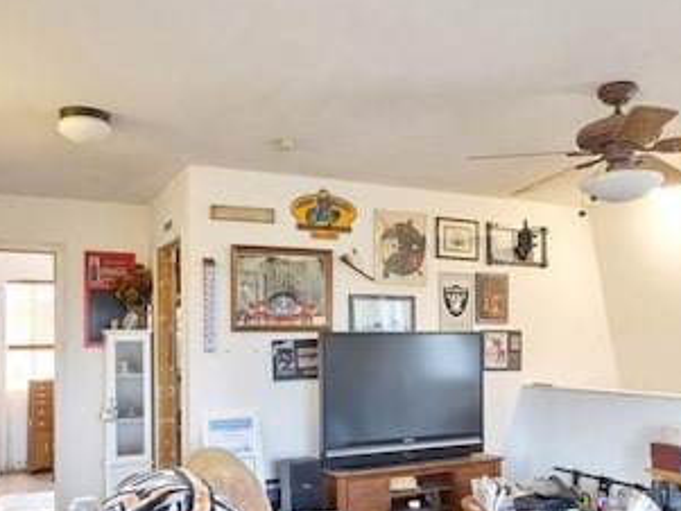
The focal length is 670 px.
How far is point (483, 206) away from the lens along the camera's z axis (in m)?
5.13

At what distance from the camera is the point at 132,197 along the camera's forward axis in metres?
5.15

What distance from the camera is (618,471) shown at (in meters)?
4.30

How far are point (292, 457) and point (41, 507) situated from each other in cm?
280

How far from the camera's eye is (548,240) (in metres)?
5.34

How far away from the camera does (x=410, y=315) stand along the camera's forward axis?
15.6 ft

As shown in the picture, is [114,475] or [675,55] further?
[114,475]

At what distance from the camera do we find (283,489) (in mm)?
3842

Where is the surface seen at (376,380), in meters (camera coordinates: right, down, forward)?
(0.23, 0.82, 4.21)

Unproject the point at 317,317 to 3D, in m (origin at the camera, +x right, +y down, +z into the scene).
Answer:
(-0.15, 0.43, 4.42)

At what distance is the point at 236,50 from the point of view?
255cm

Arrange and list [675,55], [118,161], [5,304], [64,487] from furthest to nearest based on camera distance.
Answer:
[5,304]
[64,487]
[118,161]
[675,55]

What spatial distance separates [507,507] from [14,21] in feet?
9.70

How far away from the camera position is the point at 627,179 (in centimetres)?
279

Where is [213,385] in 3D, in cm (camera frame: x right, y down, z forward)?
(-78, 82, 409)

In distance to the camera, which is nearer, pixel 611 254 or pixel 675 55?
pixel 675 55

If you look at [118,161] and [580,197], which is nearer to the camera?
[118,161]

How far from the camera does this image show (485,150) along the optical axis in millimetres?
3866

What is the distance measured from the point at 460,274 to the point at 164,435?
2.48 m

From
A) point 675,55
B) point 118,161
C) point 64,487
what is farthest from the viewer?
point 64,487

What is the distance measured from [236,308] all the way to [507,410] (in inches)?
89.2

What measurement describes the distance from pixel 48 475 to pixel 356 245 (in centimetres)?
455

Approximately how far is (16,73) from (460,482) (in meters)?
3.38
